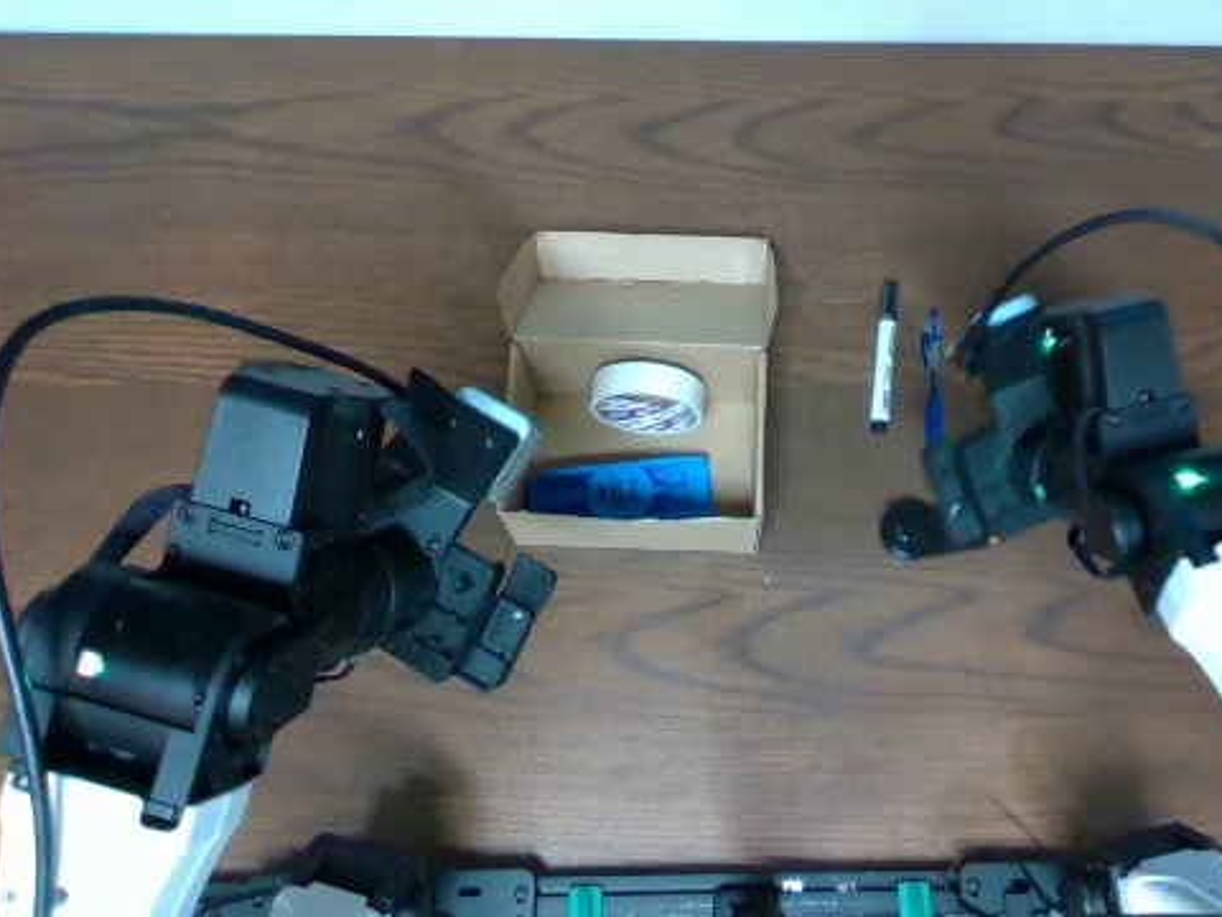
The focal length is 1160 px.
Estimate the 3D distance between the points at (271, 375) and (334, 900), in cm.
35.9
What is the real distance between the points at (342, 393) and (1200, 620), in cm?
37.6
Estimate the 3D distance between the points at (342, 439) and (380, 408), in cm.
2.0
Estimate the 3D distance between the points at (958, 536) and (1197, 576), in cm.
23.1
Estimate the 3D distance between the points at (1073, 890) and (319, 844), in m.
0.46
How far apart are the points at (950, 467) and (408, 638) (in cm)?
34.4
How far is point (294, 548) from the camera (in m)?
0.42
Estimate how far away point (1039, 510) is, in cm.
70.9
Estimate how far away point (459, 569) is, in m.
0.54
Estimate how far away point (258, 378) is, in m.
0.43
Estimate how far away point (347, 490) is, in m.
0.45
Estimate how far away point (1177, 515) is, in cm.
52.1
